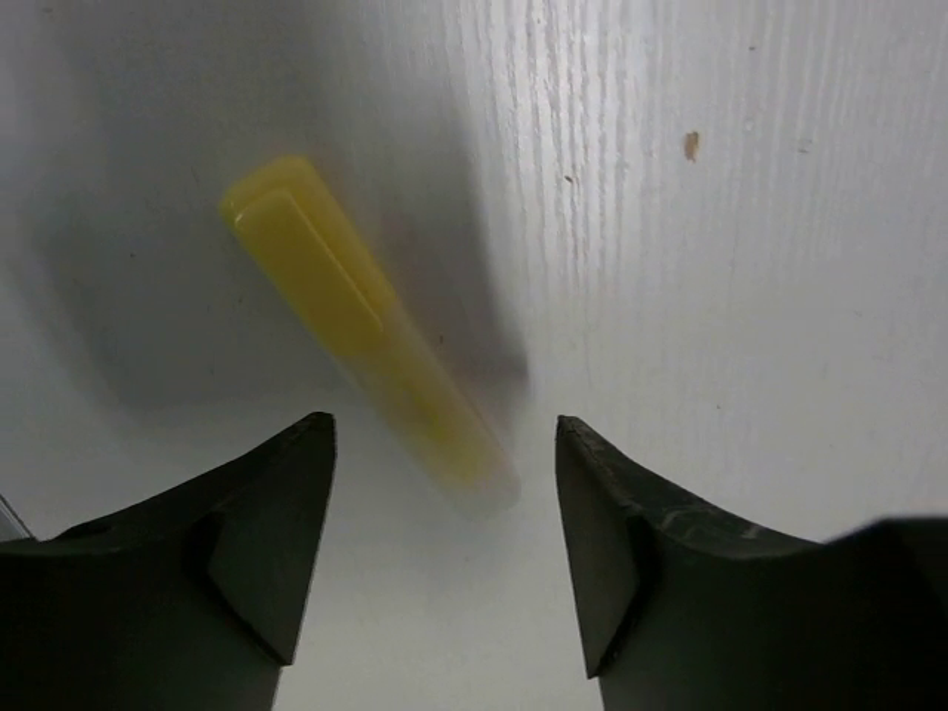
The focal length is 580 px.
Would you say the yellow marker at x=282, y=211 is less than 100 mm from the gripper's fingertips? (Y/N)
Y
